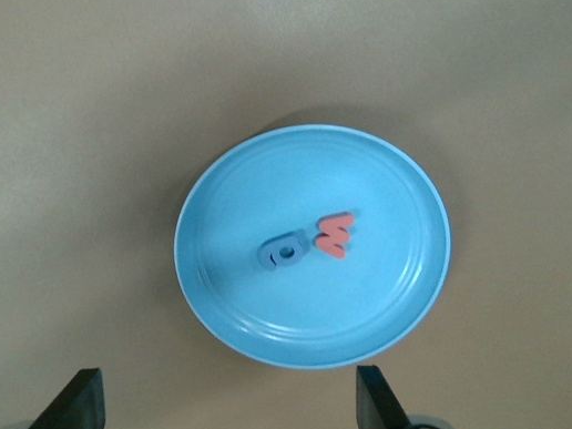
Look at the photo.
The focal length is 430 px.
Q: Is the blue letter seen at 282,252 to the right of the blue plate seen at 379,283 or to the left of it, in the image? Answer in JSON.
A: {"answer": "left"}
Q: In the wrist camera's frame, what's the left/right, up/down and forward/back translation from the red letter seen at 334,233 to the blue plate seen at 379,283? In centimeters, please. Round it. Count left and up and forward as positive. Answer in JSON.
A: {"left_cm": -4, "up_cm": -4, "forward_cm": 2}
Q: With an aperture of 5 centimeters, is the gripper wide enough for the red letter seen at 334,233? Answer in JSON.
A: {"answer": true}
